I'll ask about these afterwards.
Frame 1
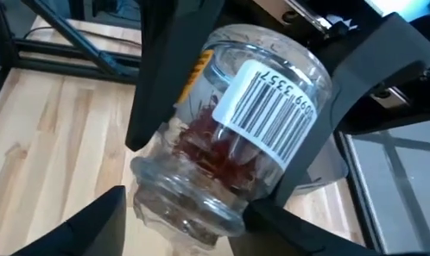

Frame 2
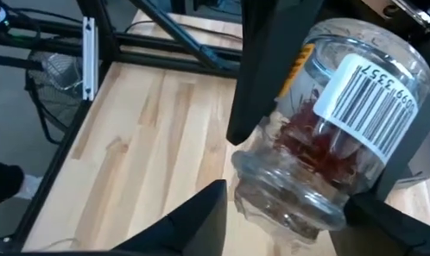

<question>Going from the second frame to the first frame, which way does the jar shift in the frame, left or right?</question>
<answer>left</answer>
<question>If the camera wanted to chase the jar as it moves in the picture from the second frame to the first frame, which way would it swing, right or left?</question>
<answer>left</answer>
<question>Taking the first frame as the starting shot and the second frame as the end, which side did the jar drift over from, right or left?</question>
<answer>left</answer>
